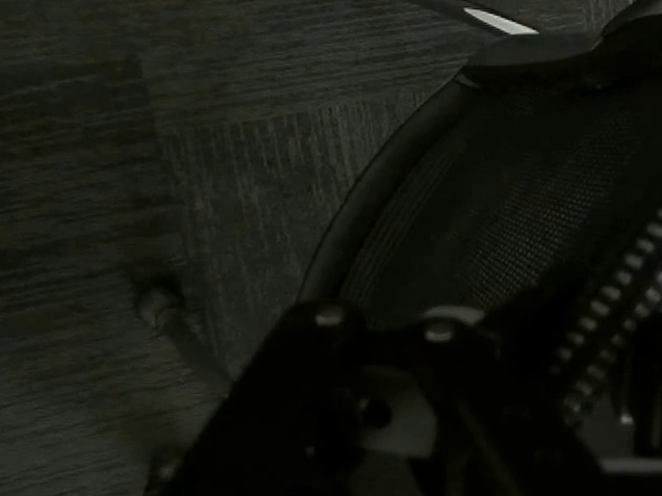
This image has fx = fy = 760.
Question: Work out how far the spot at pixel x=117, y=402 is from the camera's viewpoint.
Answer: 109.9 cm.

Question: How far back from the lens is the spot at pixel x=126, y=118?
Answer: 102.6 cm.

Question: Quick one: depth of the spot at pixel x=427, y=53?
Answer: 105.2 cm.

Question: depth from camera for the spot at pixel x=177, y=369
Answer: 110.0 cm.

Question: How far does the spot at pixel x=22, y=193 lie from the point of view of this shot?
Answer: 102.9 cm.

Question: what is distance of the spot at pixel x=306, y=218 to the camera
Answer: 108.0 cm.

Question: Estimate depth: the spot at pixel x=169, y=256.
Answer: 106.7 cm.

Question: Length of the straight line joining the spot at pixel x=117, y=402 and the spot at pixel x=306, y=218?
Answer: 35.5 cm.

